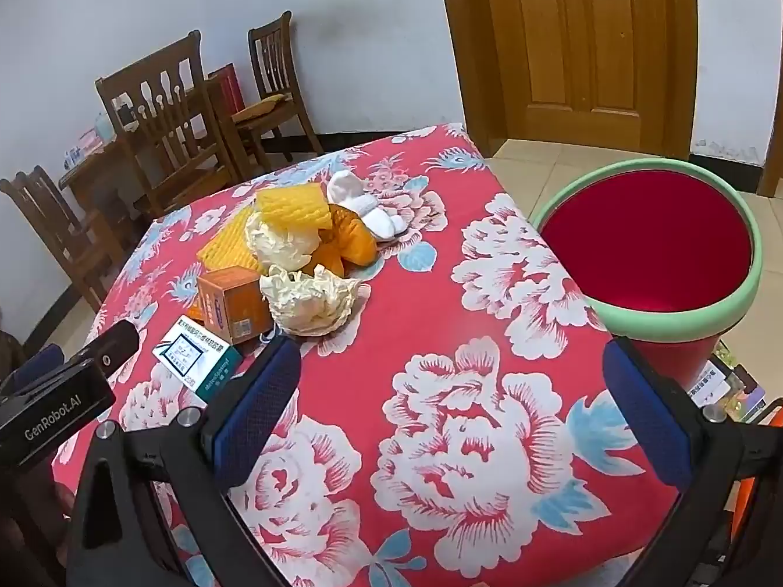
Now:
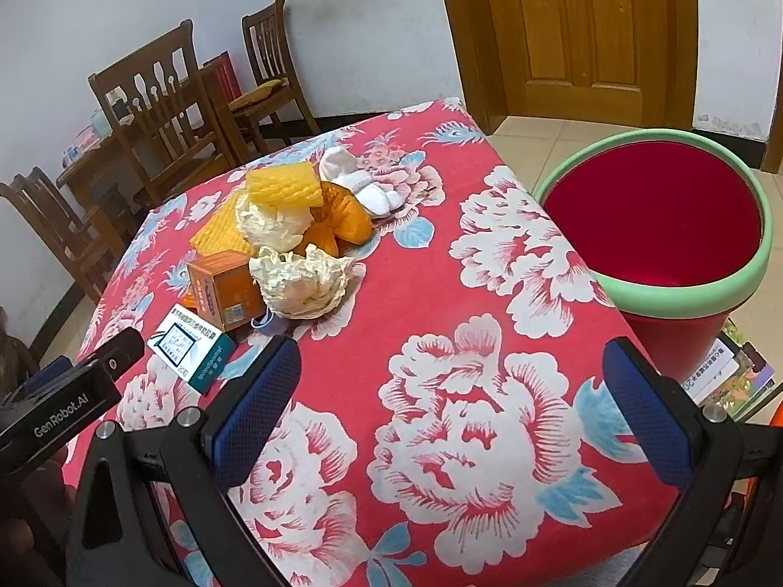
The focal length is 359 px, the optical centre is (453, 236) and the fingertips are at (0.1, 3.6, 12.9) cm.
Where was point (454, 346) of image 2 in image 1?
[455, 365]
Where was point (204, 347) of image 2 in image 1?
[211, 358]
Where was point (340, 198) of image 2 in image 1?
[347, 221]
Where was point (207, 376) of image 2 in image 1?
[213, 387]
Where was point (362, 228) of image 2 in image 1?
[367, 250]
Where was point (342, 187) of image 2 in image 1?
[350, 210]
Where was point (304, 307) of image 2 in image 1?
[311, 324]
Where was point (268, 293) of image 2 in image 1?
[277, 310]
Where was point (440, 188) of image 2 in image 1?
[443, 214]
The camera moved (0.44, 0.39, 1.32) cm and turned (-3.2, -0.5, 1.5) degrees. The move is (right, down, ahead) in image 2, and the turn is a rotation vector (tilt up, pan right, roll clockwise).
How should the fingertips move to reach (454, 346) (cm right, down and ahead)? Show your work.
Match in image 1: (455, 365)
Lens distortion: small
Without the rotation = (455, 365) rotated by (3.2, 0.5, -1.5) degrees = (461, 343)
Shift in x = 461 - 454 = 7 px, too small to triangulate
Depth ≈ 20.0 cm
Right of the camera ≈ 0.0 cm
Down from the camera ≈ 6.3 cm
From the fingertips = (right, down, depth) - fingertips = (0.0, 6.3, 20.0) - (0.1, 3.6, 12.9) = (-0.1, 2.7, 7.1) cm
Between the fingers? no
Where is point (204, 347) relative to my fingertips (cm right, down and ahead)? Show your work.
Match in image 1: (211, 358)
Lens distortion: too large to triangulate
Depth ≈ 20.1 cm
Right of the camera ≈ -17.8 cm
Down from the camera ≈ 7.9 cm
From the fingertips = (right, down, depth) - fingertips = (-17.8, 7.9, 20.1) - (0.1, 3.6, 12.9) = (-17.9, 4.3, 7.2) cm
Between the fingers? no
